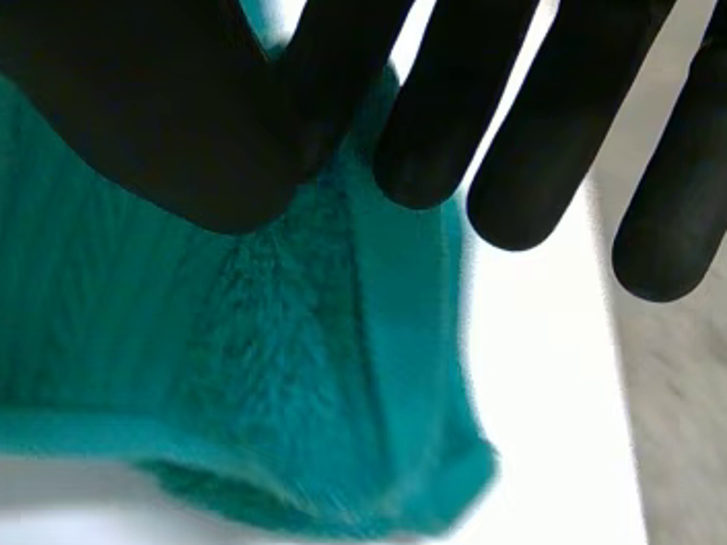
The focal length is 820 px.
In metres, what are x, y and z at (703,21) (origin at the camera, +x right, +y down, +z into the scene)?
(0.228, -0.169, 0.530)

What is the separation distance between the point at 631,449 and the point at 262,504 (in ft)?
1.142

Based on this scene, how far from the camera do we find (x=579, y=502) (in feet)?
1.361

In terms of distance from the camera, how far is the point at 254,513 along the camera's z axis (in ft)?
0.724

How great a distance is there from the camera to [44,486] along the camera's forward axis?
179mm

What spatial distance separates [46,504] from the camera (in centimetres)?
17.8

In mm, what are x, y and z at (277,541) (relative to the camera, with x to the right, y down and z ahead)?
(-24, 76, 230)

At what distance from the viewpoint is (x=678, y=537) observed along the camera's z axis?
0.481 meters

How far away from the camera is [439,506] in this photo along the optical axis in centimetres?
29.3

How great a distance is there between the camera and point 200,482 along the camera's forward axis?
0.678 feet

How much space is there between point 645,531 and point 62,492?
15.99 inches

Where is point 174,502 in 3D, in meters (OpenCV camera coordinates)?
(-0.047, 0.057, 0.204)

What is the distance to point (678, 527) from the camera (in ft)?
1.582

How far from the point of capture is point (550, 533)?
37.7cm
